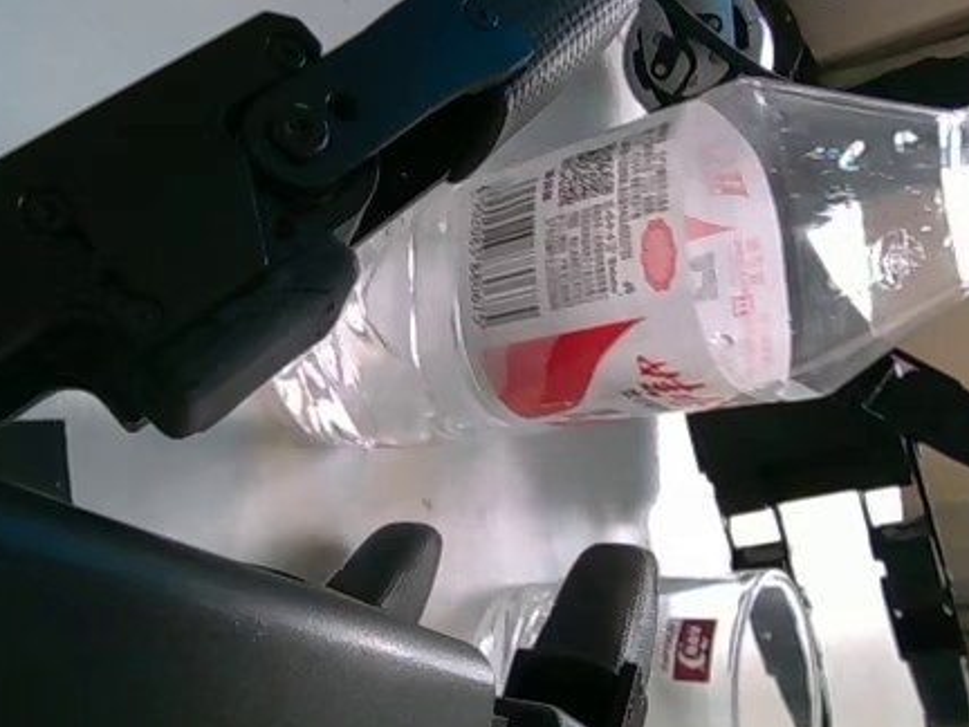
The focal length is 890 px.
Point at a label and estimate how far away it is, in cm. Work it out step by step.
Pixel: (626, 292)
Edges: (465, 280), (782, 247)
Size in the image = √((782 - 465)² + (280 - 247)²) = 319 px
Real size ≈ 5.6 cm
Depth = focal length × real size / size in the image = 890 × 5.6 / 319 = 15.6 cm
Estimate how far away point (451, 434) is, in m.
0.191
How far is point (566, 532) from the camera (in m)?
0.291
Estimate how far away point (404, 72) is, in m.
0.087
